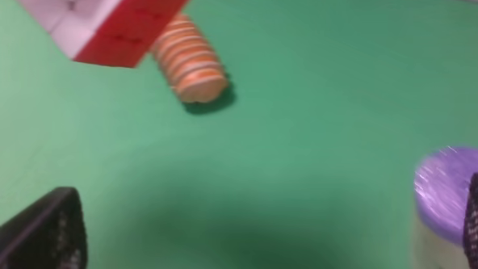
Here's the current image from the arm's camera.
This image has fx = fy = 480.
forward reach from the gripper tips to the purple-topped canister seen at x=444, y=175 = 16.1 cm.
